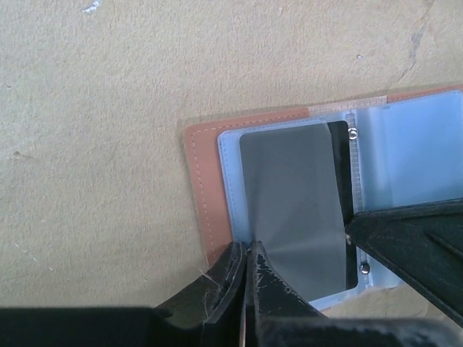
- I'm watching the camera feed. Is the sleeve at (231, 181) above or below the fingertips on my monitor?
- above
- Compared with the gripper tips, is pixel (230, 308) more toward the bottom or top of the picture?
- bottom
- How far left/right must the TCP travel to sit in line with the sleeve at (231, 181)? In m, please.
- left 0.007 m
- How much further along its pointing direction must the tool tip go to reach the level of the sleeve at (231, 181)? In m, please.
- 0.023 m
